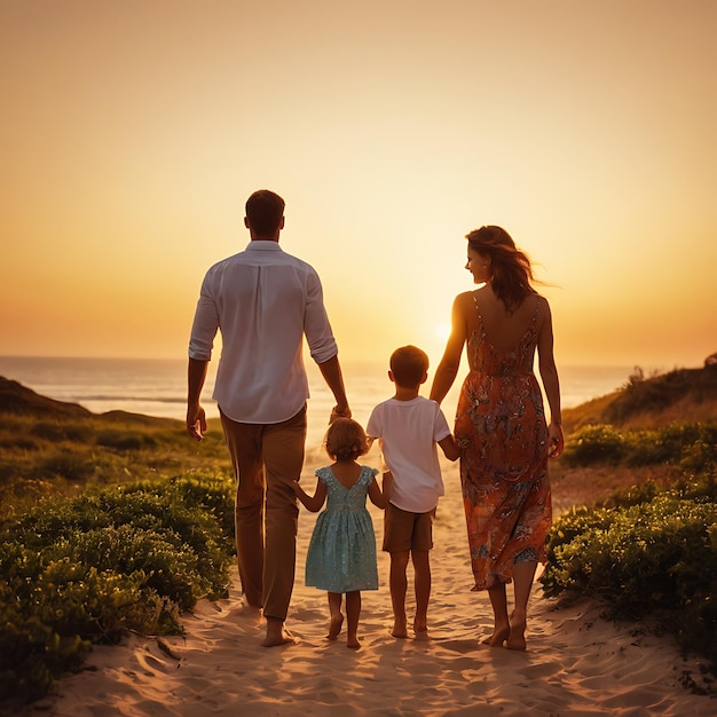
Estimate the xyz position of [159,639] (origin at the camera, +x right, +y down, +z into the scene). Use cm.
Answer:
(-137, 193, 571)

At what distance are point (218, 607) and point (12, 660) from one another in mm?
2803

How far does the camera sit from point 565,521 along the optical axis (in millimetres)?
8586

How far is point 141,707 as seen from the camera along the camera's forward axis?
462 cm

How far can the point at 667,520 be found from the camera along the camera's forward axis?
663 centimetres

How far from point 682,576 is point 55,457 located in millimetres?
11536

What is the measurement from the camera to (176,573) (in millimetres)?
6801

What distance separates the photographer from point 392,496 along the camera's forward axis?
6020 millimetres

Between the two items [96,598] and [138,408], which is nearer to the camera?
[96,598]

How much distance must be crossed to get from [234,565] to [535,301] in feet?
15.2

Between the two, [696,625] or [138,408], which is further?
[138,408]

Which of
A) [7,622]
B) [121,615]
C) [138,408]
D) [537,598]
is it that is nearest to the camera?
[7,622]

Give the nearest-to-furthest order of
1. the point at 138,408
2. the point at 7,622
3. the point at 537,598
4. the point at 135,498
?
1. the point at 7,622
2. the point at 537,598
3. the point at 135,498
4. the point at 138,408

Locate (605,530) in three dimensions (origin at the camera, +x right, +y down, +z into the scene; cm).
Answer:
(233, 163, 784)

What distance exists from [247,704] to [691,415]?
16.2m

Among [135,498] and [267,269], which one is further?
[135,498]

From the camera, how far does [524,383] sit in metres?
5.94

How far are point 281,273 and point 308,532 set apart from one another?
6047mm

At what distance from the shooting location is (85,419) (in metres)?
20.6

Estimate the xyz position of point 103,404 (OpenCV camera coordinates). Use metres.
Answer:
(-18.46, 3.36, 60.19)

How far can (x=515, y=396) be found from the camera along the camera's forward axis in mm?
5910

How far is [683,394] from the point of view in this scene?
70.1ft

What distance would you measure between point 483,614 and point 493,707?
101 inches
